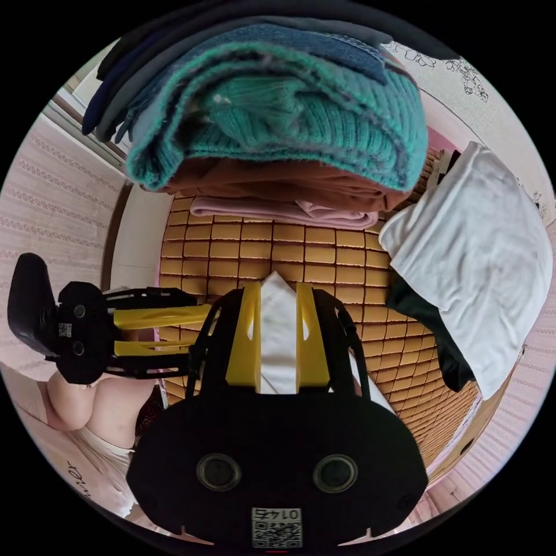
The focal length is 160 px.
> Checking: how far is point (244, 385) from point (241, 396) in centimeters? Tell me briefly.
Just about 1.0 cm.
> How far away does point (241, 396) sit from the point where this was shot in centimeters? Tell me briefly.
About 4.8 cm from the camera.
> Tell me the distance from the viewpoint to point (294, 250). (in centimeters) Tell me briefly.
I'd say 22.4 cm.
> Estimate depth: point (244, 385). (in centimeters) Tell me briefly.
It's roughly 5.8 cm from the lens.
